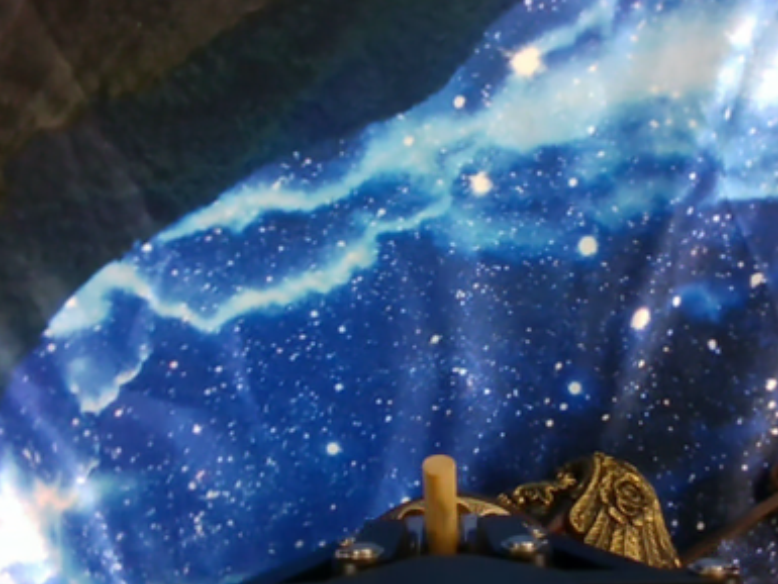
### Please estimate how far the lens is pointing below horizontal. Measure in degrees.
78°

